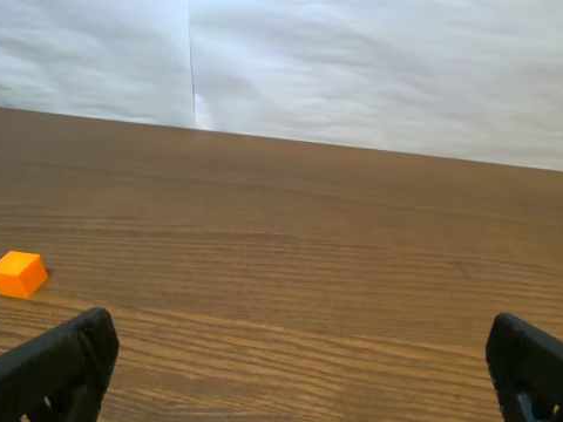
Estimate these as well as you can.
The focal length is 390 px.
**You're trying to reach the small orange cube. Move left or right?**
Left.

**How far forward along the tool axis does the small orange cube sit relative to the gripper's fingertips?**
16.8 cm.

